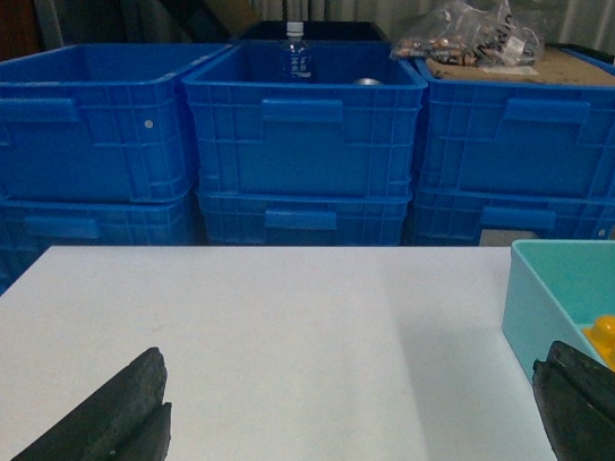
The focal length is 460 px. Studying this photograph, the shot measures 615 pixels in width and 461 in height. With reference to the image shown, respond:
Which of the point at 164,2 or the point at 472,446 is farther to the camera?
the point at 164,2

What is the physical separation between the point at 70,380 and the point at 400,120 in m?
0.480

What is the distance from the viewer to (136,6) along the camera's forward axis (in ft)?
3.976

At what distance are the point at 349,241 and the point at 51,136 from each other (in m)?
0.423

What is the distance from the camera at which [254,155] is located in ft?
2.087

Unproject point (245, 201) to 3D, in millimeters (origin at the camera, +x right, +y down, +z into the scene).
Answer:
(-89, -42, 666)

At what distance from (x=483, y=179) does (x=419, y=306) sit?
10.11 inches

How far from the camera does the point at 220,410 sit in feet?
1.281

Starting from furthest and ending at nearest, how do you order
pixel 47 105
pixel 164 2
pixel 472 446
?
pixel 164 2, pixel 47 105, pixel 472 446

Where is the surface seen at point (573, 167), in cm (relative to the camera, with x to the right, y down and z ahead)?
(37.8, -9.0, 64.5)

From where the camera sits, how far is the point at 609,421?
7.9cm

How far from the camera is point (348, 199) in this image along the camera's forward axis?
65.8cm

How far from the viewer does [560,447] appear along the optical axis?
0.304 ft

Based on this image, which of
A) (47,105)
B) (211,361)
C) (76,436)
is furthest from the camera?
(47,105)

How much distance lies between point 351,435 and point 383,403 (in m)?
0.045

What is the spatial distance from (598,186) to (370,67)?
0.488 meters

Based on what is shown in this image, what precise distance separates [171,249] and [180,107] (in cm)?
19.1

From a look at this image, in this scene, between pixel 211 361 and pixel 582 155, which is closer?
pixel 211 361

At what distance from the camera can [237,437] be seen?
0.365 meters

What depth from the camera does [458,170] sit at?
0.667 metres

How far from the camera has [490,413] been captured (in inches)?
15.04

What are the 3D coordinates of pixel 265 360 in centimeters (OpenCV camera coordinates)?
(-4.1, 12.8, 44.3)

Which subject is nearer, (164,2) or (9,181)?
(9,181)
